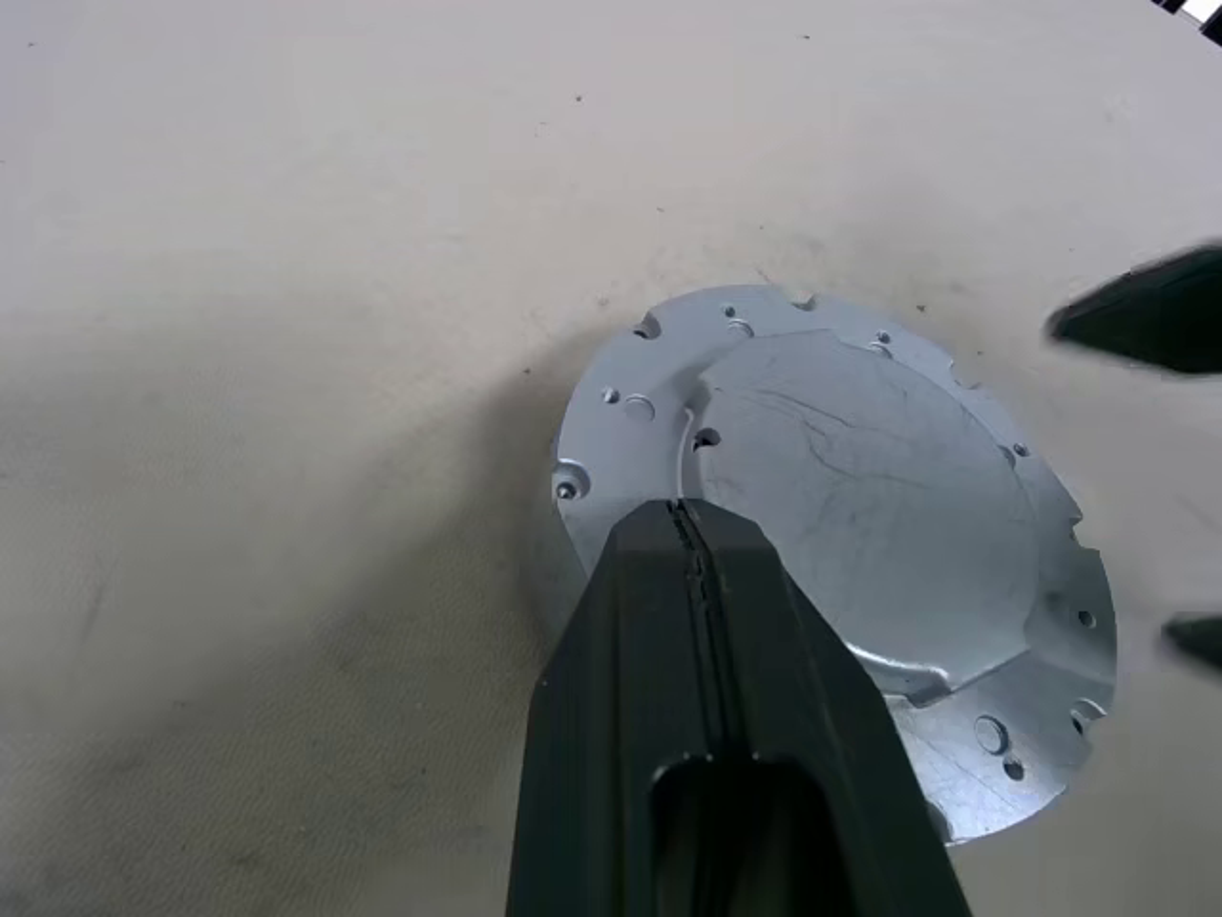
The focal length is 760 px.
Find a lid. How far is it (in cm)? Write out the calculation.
Position in the image: (871, 526)
Edge pixels: (606, 344), (1105, 714)
Span in pixels = sqrt((1105 - 606)**2 + (714 - 344)**2) = 621 px
Physical span ~ 9.2 cm
Depth = focal length * physical span / span in pixels = 760 * 9.2 / 621 = 11.3 cm
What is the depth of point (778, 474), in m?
0.111
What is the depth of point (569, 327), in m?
0.157
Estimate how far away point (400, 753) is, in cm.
10.6
